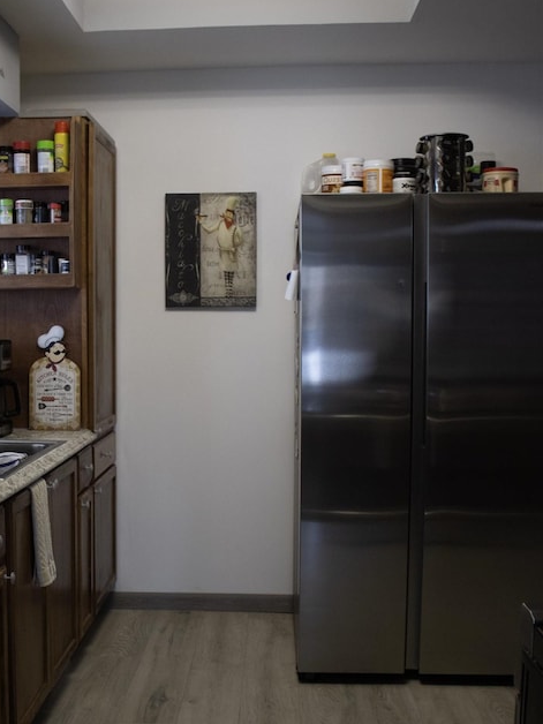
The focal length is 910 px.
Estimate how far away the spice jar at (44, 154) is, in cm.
367.2
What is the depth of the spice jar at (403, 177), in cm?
346.1
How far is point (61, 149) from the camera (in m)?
3.648
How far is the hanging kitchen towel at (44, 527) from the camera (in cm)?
280.3
